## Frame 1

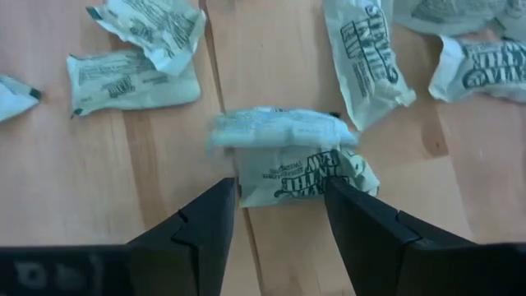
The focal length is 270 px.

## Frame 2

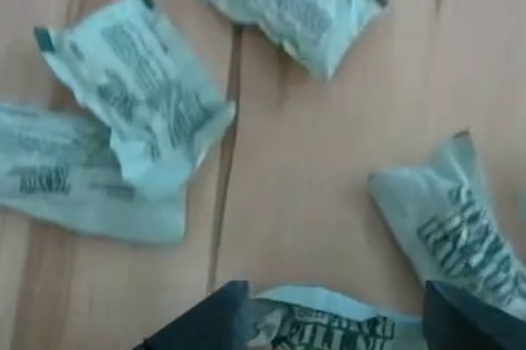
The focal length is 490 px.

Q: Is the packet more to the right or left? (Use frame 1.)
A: right
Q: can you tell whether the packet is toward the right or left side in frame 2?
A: left
